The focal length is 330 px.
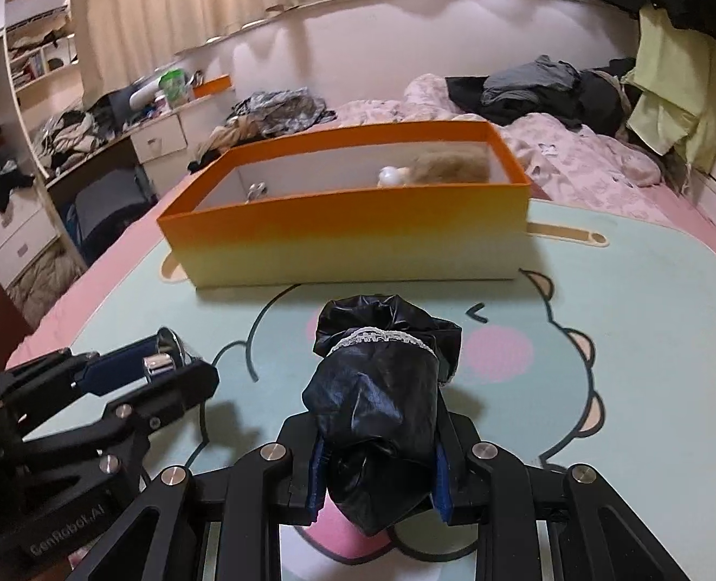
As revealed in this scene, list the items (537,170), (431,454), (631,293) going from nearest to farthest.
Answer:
(431,454) → (631,293) → (537,170)

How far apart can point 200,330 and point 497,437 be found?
0.625 ft

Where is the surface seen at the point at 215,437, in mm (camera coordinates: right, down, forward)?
(-74, 74, 148)

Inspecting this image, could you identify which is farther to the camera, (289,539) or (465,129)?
(465,129)

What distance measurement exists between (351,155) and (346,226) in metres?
0.127

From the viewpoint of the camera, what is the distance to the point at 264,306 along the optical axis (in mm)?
212

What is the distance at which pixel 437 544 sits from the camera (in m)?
0.096

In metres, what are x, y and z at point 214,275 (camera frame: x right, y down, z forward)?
(-0.104, -0.011, 0.227)

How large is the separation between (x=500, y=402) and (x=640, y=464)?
0.275ft

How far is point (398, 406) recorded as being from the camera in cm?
8.1

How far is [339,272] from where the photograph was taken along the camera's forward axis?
0.210m

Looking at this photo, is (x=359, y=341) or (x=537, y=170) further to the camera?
(x=537, y=170)

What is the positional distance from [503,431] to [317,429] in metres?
0.092

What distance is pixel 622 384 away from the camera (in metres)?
0.131

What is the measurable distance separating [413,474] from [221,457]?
4.25 inches

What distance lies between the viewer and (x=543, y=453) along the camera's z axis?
118mm

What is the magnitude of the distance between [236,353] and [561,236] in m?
0.248

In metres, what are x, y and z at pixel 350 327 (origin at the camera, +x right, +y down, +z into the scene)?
(-0.003, 0.013, 0.117)

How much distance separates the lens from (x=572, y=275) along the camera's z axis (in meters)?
0.194

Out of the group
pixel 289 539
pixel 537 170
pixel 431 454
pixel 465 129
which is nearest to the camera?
pixel 431 454

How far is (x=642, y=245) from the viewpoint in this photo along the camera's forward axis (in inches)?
7.87

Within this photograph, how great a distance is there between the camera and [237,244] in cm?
20.3

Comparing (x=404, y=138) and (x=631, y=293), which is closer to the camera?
(x=631, y=293)
